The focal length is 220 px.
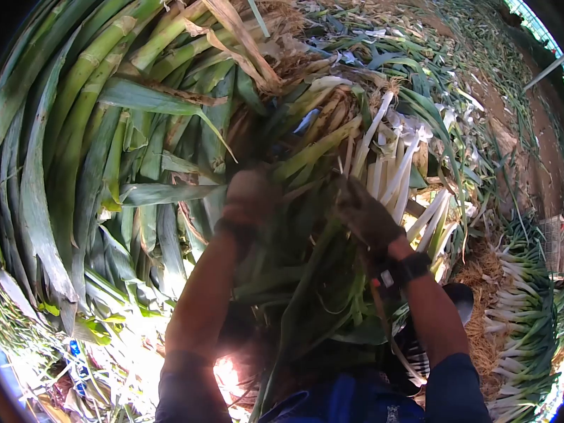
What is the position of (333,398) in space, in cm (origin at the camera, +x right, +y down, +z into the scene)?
(6.8, 26.1, 20.8)

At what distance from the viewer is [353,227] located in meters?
0.33

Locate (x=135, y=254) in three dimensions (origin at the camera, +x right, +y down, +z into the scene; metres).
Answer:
(-0.236, 0.067, 0.282)

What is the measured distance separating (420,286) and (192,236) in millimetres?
393

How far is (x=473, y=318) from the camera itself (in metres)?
0.54

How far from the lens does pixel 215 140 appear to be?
13.27 inches

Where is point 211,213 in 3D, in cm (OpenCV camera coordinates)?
(-12.7, 0.3, 37.9)

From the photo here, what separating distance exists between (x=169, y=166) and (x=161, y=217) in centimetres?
9.7

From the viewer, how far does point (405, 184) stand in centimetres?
45.5

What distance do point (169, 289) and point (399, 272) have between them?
0.46 metres

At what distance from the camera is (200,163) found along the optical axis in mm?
336

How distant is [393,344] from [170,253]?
414mm

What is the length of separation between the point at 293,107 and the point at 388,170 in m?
0.29

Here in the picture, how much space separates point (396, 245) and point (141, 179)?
39.3 cm

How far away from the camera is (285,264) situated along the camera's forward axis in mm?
451

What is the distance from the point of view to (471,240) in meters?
0.76

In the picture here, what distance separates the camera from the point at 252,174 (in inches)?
14.27

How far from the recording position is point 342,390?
0.22 metres
